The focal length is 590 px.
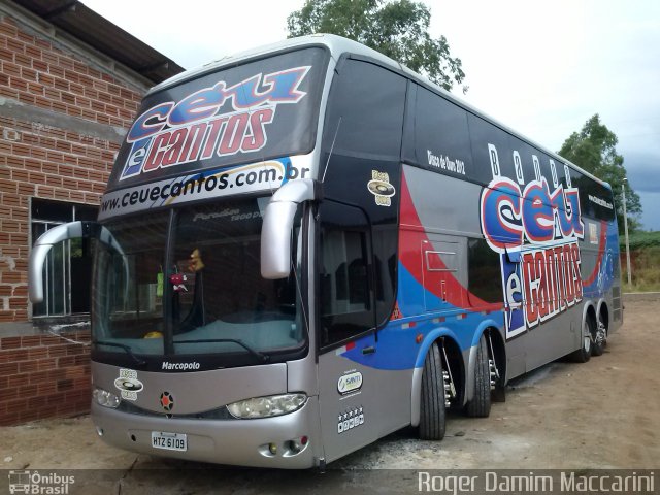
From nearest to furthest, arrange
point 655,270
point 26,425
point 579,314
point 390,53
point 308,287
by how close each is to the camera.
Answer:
point 308,287 < point 26,425 < point 579,314 < point 390,53 < point 655,270

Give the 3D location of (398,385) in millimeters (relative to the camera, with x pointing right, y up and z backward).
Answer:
(614, -1233, -5266)

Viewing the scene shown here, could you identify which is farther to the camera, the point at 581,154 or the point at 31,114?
the point at 581,154

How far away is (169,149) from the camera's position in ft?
16.7

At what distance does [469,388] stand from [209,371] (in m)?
3.49

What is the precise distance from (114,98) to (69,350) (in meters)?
3.62

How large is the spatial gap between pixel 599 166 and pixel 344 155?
38.6 meters

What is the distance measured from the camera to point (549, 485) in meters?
4.85

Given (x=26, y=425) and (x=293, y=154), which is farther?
(x=26, y=425)

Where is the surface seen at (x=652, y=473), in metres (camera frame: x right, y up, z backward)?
(2.79, -1.96, -5.09)

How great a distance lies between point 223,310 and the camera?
4.35 meters

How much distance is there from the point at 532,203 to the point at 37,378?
725cm

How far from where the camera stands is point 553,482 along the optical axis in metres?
4.91

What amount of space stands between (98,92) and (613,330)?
11273mm

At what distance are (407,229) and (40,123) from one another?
4.96 meters

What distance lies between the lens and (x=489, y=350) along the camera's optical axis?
297 inches

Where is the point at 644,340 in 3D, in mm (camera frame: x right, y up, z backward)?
(7887, -2344, -14766)

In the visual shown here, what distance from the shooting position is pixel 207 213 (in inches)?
178

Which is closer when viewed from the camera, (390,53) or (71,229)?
(71,229)

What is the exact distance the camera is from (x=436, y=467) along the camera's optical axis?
5.23 meters

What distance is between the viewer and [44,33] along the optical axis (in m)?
7.58

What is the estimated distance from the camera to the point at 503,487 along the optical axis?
4824 mm

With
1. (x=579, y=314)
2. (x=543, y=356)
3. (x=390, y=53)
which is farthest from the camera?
(x=390, y=53)
